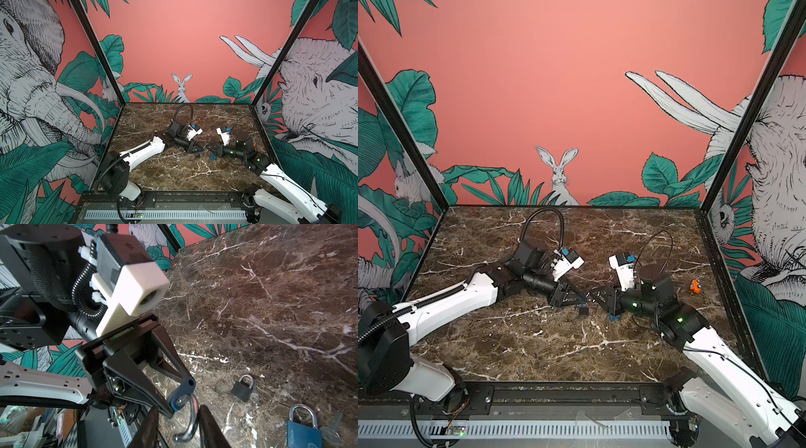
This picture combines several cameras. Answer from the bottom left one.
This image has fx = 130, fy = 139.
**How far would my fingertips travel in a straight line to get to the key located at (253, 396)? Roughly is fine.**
22 centimeters

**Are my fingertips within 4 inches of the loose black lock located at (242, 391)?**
nope

